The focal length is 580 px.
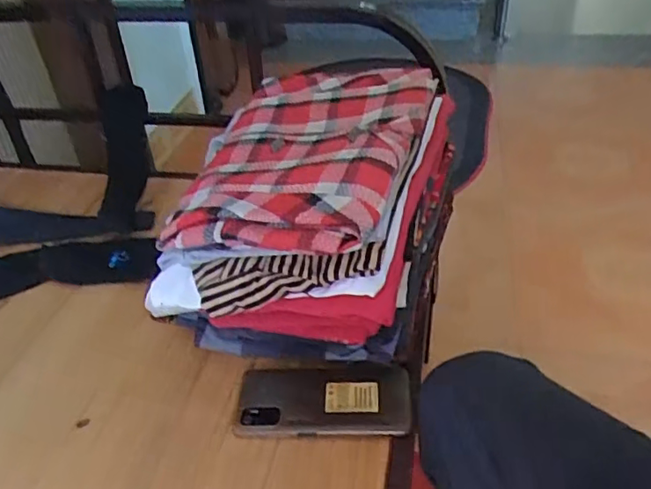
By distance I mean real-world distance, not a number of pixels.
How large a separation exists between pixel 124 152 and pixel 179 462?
54.8 centimetres

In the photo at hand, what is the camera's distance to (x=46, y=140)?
1.351 m

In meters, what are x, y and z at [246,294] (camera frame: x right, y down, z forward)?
(-0.069, 0.044, 0.512)

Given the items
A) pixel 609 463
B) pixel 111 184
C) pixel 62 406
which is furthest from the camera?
pixel 111 184

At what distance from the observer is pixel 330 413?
1.754 ft

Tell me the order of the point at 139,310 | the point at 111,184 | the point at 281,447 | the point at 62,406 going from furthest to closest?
the point at 111,184 > the point at 139,310 > the point at 62,406 > the point at 281,447

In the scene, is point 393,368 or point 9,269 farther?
point 9,269

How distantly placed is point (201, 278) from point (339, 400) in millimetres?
170

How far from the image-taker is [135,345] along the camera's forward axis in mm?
629

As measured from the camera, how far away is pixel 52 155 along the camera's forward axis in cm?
137.6

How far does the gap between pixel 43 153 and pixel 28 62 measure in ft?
1.300

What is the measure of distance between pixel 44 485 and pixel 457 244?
42.99 inches

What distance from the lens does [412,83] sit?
630 mm

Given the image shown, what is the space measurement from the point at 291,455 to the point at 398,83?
0.395 meters

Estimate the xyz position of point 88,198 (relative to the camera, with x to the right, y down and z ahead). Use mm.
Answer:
(-340, -66, 835)

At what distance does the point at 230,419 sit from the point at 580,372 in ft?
2.530

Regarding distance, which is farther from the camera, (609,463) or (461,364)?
(461,364)

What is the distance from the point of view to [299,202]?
49.3cm

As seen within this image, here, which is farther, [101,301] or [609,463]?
[101,301]

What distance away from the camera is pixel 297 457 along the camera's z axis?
50.7 centimetres

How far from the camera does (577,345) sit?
1.127m

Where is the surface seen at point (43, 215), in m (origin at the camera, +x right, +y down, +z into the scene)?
(-0.404, -0.042, 0.835)

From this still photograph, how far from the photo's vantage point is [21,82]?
107.1 cm
